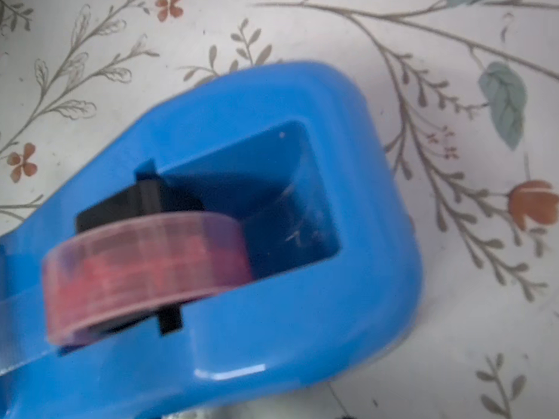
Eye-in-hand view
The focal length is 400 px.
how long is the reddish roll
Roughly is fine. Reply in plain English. That's around 0.04 meters.
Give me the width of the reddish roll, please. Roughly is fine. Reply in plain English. Probably around 0.02 meters.
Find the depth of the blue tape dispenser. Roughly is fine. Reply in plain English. I'd say 0.09 meters.
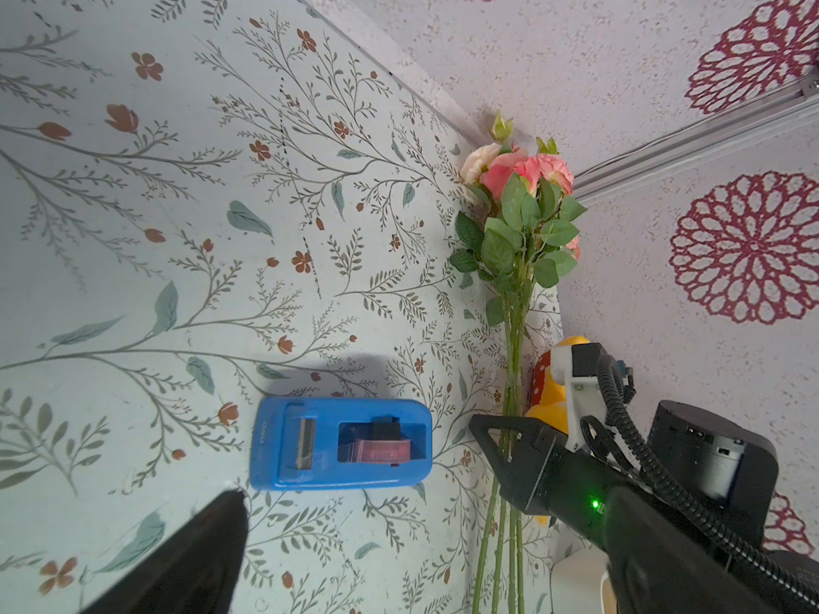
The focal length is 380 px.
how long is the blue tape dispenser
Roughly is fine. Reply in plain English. That's around 0.11 meters.
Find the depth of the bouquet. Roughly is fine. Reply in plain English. I'd say 0.44 meters.
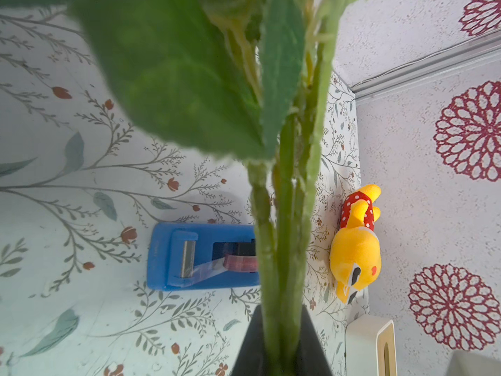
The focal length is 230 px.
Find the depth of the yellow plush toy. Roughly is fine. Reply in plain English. I'd say 0.39 meters.
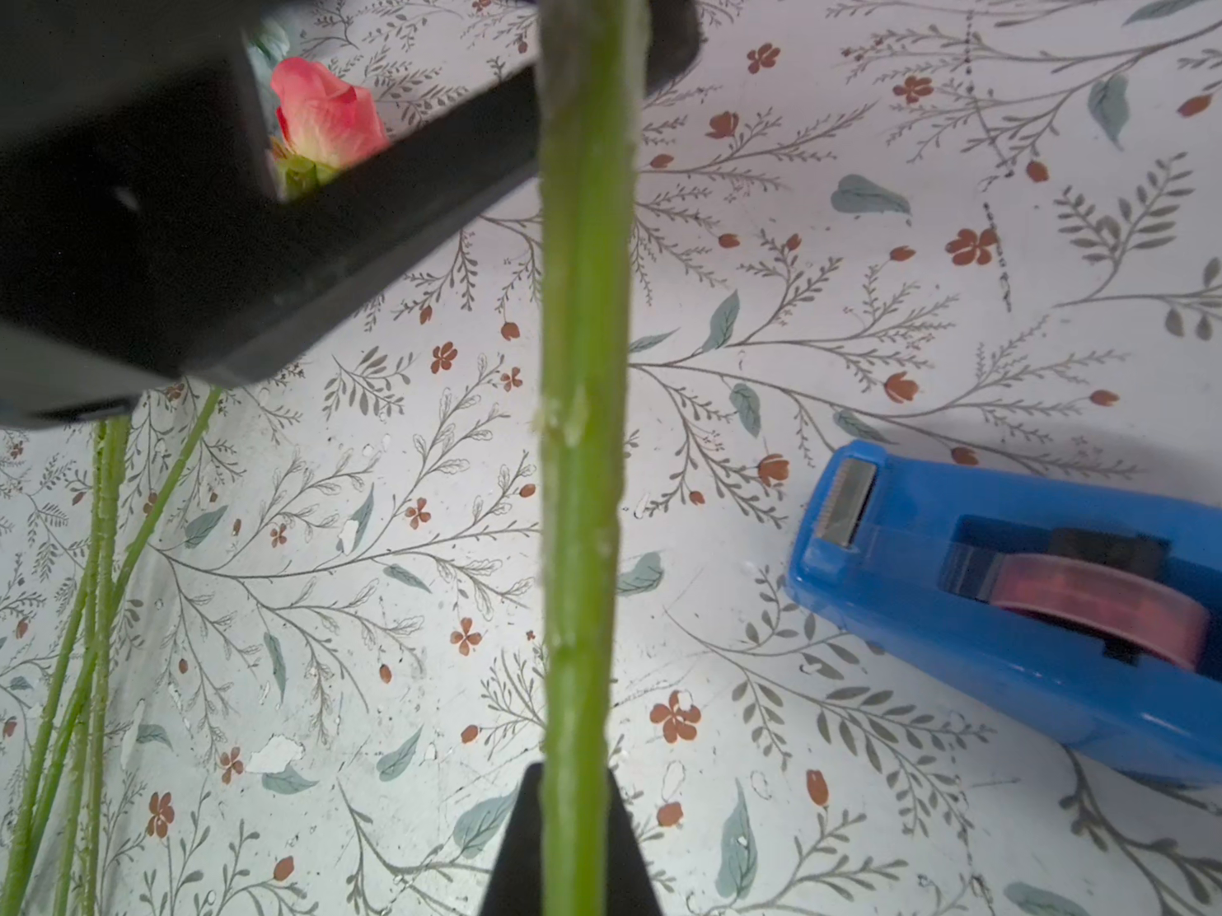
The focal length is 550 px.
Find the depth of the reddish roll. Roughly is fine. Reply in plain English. I'd say 0.12 meters.
